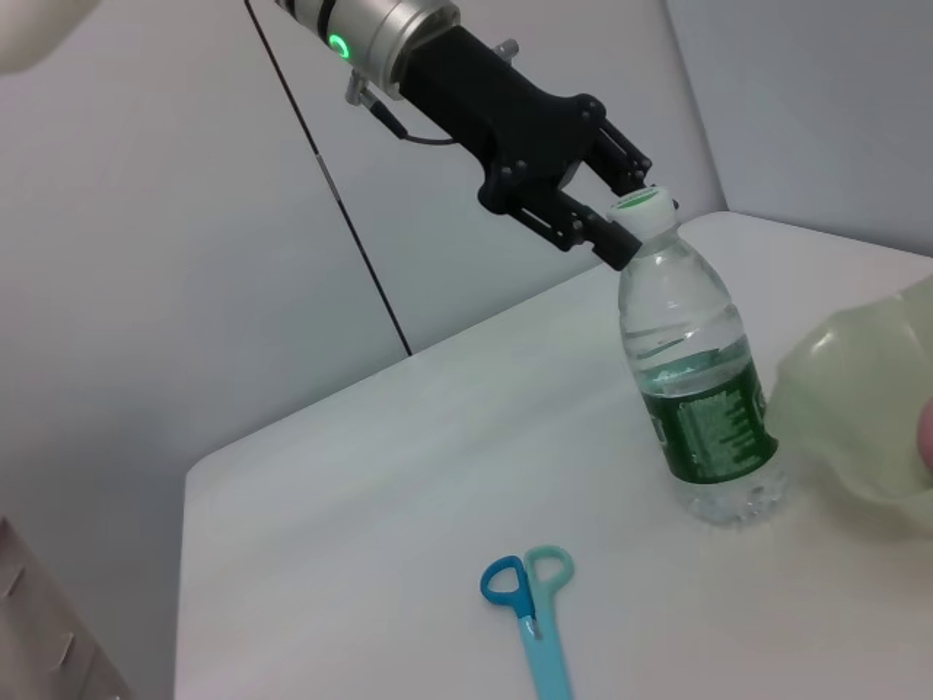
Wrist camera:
Given the cap @ (646,212) and the bottle, the object that is smaller in reality is the cap.
compared to the bottle, the scissors is more to the left in this shot.
The cap @ (646,212) is the target; the vertical direction the bottle needs to travel in the image is up.
The scissors is the target; the vertical direction the bottle needs to travel in the image is down.
For the cap @ (646,212) to be centred across the width of the image, it must move to the left.
